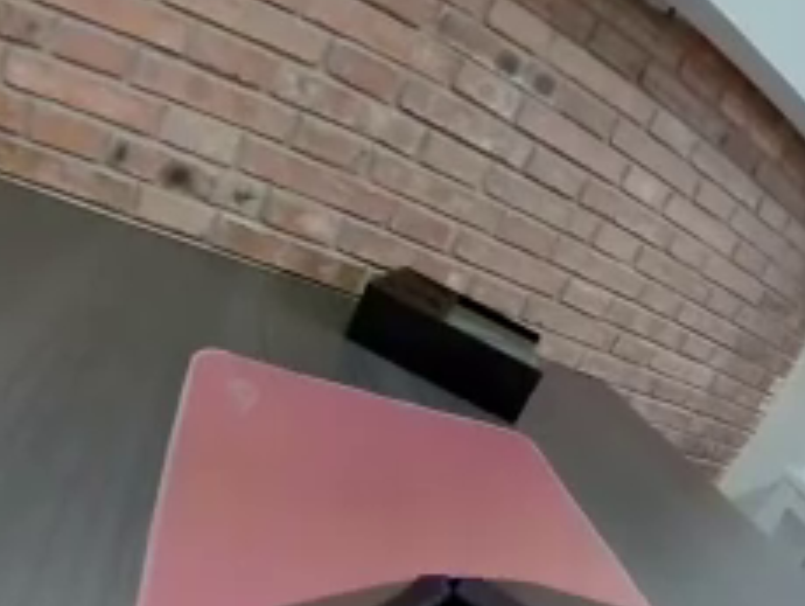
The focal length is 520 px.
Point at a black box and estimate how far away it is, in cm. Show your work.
Position in the image: (435, 334)
Edges: (360, 295), (538, 385)
Span in pixels = √((538 − 360)² + (385 − 295)²) = 199 px
True span ≈ 25.0 cm
Depth = focal length × true span ÷ span in pixels = 520 × 25.0 ÷ 199 = 65.3 cm
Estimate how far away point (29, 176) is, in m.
0.615
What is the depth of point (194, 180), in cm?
69.5
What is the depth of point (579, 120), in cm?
83.5
